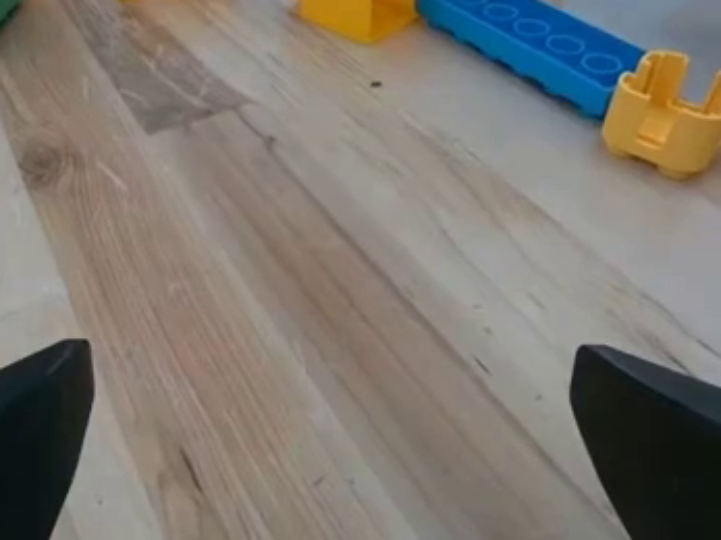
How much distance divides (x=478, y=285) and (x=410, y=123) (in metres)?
0.076

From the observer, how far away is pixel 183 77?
0.829 feet

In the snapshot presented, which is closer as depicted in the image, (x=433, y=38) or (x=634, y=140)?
(x=634, y=140)

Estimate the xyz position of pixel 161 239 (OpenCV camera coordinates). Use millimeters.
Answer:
(-58, -9, 190)

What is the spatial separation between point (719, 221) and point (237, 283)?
13.8cm

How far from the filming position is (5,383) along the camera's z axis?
0.272 feet

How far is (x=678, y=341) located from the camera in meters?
0.174

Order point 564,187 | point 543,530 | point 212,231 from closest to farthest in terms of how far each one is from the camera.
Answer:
point 543,530
point 212,231
point 564,187

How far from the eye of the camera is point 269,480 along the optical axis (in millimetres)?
141

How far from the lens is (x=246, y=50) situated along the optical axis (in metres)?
0.268

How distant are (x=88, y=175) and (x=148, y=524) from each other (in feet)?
0.397

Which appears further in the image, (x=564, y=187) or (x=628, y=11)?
(x=628, y=11)

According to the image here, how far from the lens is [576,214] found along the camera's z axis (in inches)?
8.07

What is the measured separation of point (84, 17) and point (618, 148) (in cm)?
22.5

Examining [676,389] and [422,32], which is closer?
[676,389]

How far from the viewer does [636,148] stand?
0.713ft

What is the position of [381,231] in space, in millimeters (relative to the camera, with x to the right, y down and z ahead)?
(5, -11, 196)

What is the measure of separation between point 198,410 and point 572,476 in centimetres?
8.1

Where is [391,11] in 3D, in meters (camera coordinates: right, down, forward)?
(0.012, -0.104, 0.274)

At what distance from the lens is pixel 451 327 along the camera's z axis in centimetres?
17.3

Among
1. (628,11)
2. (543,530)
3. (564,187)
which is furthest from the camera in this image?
(628,11)

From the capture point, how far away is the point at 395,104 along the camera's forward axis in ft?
0.799

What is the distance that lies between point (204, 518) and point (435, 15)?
218 mm
